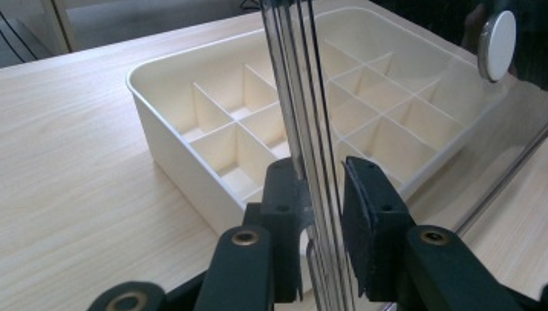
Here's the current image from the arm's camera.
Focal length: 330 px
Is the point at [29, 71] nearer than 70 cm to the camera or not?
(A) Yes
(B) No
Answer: A
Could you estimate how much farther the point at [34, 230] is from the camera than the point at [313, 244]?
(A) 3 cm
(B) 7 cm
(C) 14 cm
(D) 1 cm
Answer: C
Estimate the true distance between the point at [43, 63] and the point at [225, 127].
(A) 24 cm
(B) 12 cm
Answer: A
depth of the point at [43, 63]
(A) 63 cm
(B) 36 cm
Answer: B
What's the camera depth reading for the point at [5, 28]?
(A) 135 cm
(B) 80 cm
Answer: A
